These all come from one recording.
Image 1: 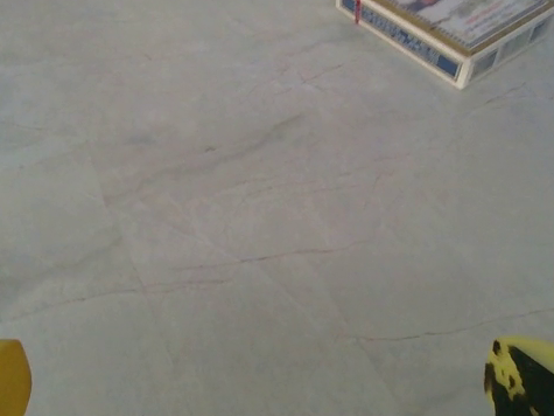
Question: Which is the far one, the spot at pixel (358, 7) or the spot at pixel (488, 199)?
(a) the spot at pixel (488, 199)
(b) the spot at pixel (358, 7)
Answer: b

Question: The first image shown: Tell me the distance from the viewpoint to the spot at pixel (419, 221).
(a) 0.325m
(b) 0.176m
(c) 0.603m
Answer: b

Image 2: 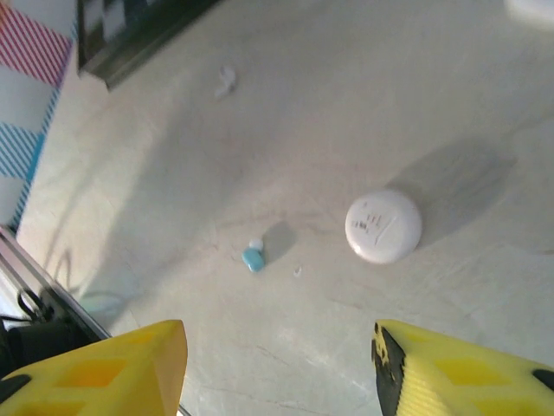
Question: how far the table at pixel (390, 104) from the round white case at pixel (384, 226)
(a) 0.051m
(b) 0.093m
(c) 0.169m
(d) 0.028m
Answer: b

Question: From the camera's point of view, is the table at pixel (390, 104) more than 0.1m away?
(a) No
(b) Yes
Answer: b

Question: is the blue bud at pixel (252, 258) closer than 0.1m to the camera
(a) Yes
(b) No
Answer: b

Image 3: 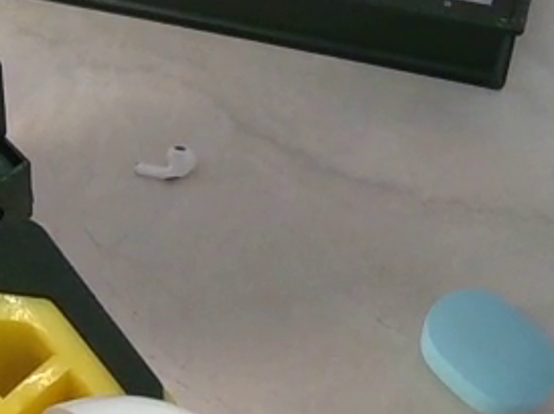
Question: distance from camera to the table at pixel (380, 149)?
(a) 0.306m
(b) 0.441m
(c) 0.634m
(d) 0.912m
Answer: b

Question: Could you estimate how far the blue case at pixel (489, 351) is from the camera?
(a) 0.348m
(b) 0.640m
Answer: a

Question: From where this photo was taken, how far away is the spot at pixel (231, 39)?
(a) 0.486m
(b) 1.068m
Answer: a

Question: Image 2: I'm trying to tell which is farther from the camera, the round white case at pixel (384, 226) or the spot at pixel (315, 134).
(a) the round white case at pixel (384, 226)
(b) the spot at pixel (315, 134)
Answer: b

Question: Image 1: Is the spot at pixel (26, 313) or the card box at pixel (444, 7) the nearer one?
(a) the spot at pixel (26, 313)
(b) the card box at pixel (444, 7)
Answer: a

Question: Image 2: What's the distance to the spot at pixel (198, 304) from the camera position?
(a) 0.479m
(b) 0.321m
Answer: b

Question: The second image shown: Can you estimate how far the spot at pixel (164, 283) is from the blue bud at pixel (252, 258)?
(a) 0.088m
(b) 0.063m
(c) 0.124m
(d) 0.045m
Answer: c

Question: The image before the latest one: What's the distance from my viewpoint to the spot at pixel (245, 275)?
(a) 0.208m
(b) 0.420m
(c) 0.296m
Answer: c

